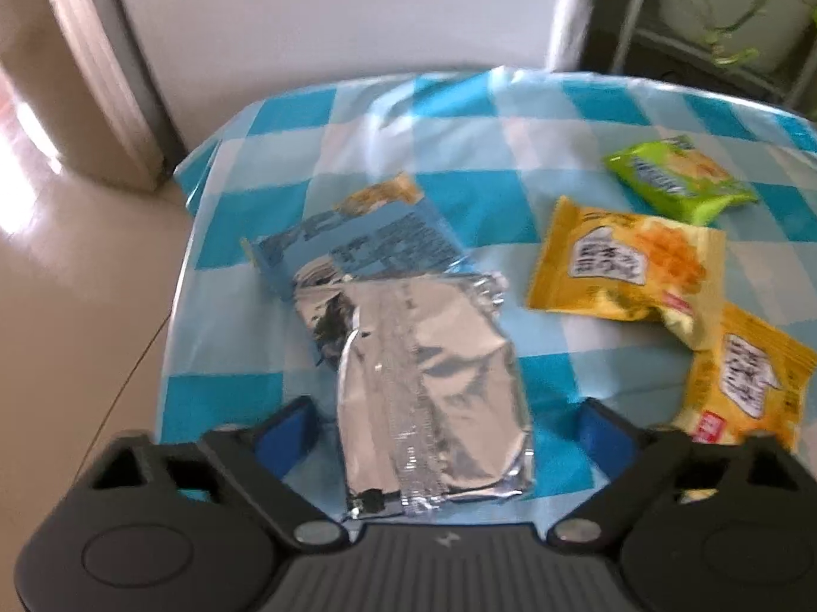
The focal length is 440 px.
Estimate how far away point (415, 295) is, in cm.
14.2
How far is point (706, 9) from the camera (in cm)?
39.5
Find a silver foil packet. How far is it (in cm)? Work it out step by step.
Pixel: (434, 425)
Edge pixels: (337, 405), (517, 369)
Size in pixels = sqrt((517 - 337)^2 + (405 - 369)^2) = 184 px
True size: about 5.4 cm
Distance from the camera = focal length * true size / size in pixels = 440 * 5.4 / 184 = 12.9 cm
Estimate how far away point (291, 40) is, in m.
0.34
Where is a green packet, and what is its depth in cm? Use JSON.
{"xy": [678, 182], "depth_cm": 21.1}
